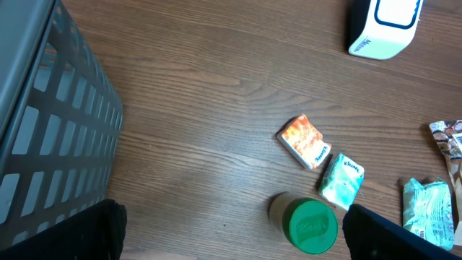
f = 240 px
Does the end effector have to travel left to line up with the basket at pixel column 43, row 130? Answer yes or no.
Yes
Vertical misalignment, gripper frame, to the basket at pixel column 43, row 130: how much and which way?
Up: 11 mm
